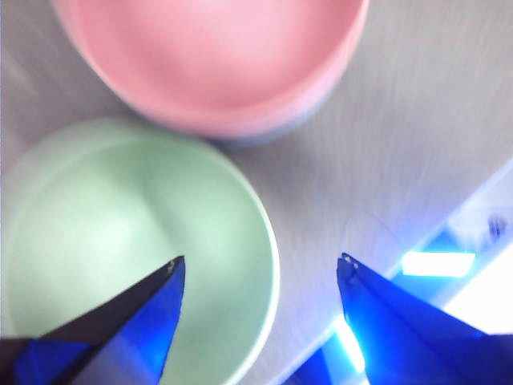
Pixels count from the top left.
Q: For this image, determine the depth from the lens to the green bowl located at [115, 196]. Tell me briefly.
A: Roughly 23.8 centimeters.
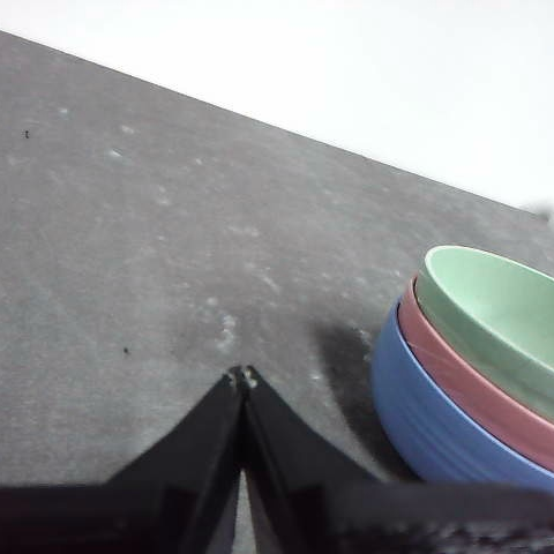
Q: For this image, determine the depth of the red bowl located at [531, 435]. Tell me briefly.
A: Roughly 23.7 centimeters.
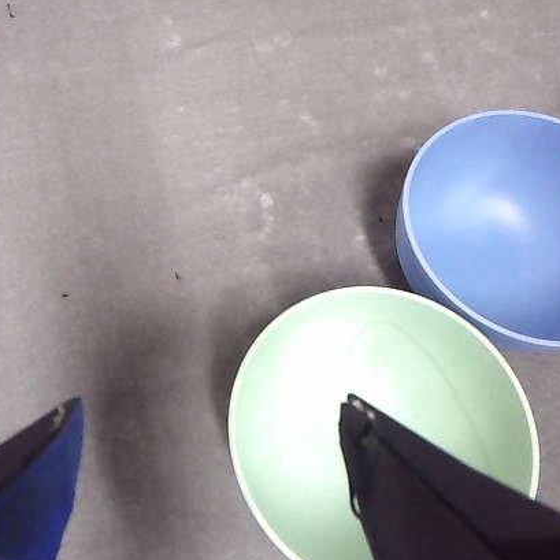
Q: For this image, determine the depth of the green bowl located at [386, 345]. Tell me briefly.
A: Roughly 36.1 centimeters.
